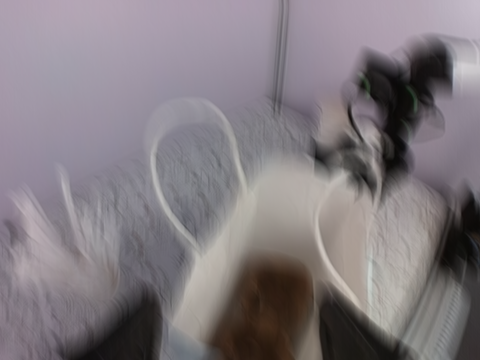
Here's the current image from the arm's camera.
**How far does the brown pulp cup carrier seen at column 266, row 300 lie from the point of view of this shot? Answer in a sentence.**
I'd say 39.2 cm.

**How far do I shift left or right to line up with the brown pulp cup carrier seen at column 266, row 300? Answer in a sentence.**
It's 4.7 cm right.

